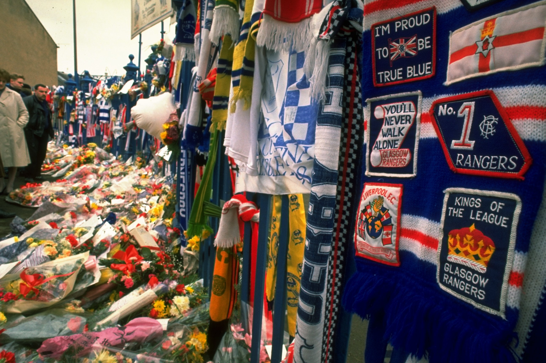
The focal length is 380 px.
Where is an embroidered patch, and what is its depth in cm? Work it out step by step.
Position in the image: (478, 246)
Edge pixels: (476, 306), (479, 190)
Size in the image = √((479 − 476)² + (306 − 190)²) = 116 px
Physical size ≈ 9.5 cm
Depth = focal length × physical size ÷ size in the image = 380 × 9.5 ÷ 116 = 31.1 cm
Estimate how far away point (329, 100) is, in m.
0.41
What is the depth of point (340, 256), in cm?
42.5
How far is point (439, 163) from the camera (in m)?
0.34
